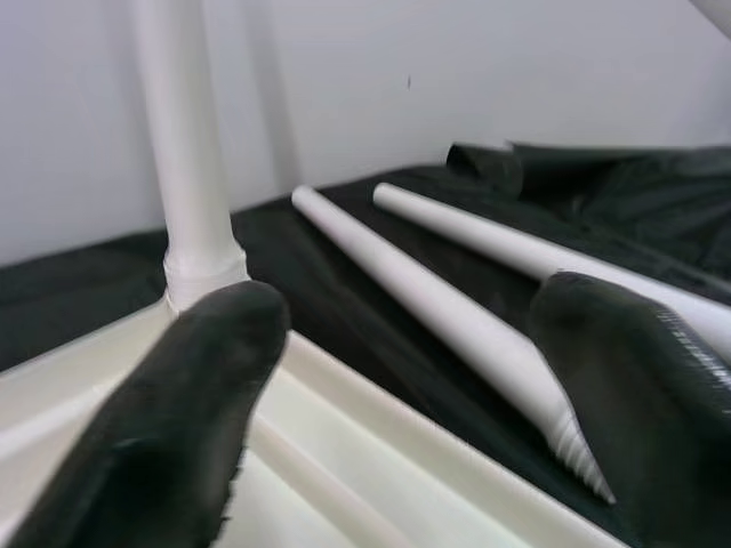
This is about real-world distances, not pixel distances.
| distance between the spot at (259, 367) and the spot at (207, 138) | 18.6 centimeters |
| real distance the spot at (567, 391) to the spot at (648, 89) | 95.8 centimeters |
| depth to the spot at (490, 396) | 28.4 centimeters |
| estimated 3D distance, the spot at (464, 416) to the spot at (490, 396) | 2.1 centimeters |
| the spot at (102, 151) depth (from camera) | 36.3 centimeters |
| depth diff the spot at (648, 89) - the spot at (567, 391) | 74.9 centimeters |
| camera depth of the spot at (259, 367) | 8.3 centimeters |
